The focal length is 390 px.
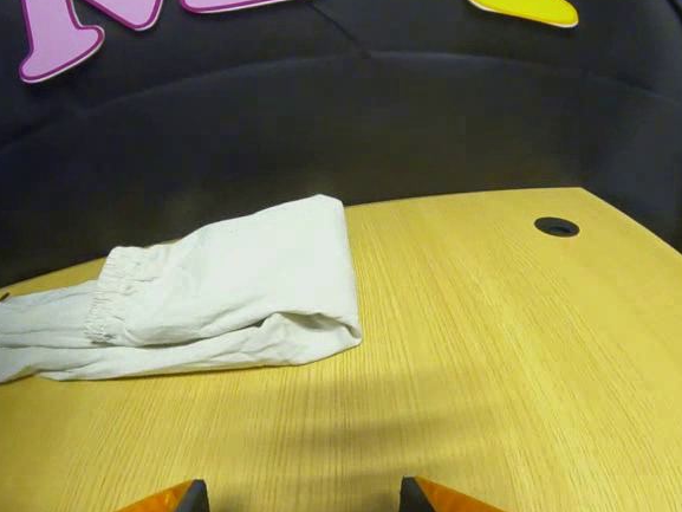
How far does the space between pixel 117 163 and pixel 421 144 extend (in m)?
0.38

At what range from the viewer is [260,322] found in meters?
0.28

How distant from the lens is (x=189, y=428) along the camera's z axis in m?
0.22

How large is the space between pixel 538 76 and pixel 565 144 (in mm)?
125

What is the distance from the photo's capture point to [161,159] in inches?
16.61

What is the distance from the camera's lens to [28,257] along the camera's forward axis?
48.8 cm

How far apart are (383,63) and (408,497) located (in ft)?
1.48

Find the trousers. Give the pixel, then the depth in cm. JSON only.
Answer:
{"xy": [225, 296], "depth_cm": 28.6}

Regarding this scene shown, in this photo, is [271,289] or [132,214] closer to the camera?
[271,289]

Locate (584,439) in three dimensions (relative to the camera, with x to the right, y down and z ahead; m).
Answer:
(0.148, 0.110, 0.164)

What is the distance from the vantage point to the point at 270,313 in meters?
0.27

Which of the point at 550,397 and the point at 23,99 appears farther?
the point at 23,99

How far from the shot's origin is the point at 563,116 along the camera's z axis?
439 mm

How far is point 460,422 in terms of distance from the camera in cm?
19.8

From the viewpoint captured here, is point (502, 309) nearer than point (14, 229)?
Yes

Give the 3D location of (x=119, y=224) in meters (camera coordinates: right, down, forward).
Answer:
(-0.311, -0.065, 0.477)

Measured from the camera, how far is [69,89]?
1.075 feet

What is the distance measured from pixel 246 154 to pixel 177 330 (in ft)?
0.86
